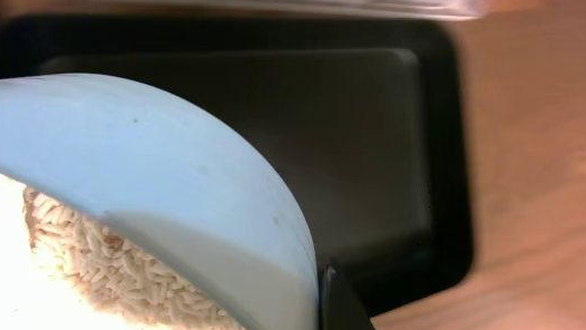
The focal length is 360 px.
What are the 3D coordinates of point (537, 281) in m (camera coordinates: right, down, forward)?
(0.246, 0.117, 0.350)

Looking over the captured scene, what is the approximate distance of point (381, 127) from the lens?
0.897 feet

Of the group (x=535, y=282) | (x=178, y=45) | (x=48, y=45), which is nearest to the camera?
(x=48, y=45)

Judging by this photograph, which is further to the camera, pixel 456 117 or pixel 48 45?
pixel 456 117

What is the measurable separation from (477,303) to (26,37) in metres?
0.376

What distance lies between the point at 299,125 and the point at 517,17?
0.250m

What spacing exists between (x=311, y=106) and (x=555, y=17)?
0.292 metres

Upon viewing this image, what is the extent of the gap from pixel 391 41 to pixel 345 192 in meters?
0.119

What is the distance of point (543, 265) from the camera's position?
1.156ft

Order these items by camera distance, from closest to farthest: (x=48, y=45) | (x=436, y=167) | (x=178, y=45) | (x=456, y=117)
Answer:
(x=48, y=45) < (x=178, y=45) < (x=456, y=117) < (x=436, y=167)

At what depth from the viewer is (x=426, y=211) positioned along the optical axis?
29.2 centimetres

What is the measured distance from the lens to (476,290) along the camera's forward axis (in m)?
0.319

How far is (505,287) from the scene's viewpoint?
0.333 metres

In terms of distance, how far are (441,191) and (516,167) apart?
0.110m

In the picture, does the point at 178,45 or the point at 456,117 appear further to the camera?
the point at 456,117

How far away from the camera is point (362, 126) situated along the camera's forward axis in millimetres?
267

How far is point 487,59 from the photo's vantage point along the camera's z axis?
315mm

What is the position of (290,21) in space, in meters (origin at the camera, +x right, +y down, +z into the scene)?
(-0.001, -0.094, 0.236)

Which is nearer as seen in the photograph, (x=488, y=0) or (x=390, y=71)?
(x=390, y=71)

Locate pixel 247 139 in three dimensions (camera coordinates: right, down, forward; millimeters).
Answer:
(-29, -16, 238)

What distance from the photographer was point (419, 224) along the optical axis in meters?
0.291

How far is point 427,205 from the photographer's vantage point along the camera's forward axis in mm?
292
